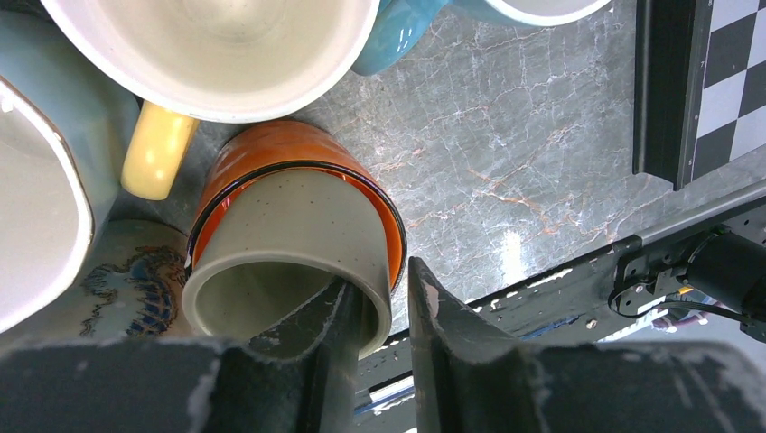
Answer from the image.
> If the gripper moves 0.07 meters in the direction it points, is it still short of the light blue handle @ 400,27, or not?
a. Yes b. No
b.
> If the gripper moves 0.021 meters in the direction it points, is it still short of the orange cup, or not?
a. No b. Yes
b.
> Left or right of the gripper: the yellow handle @ 166,128?
a. left b. right
a.
> does the gripper need to shift left to line up with the orange cup
a. Yes b. No
a.
> How far does the arm still need to advance before the fingertips are even with the yellow handle @ 166,128?
0.010 meters.
> Which direction and how far sideways to align the fingertips with the light blue handle @ 400,27?
Right by 0.006 meters.
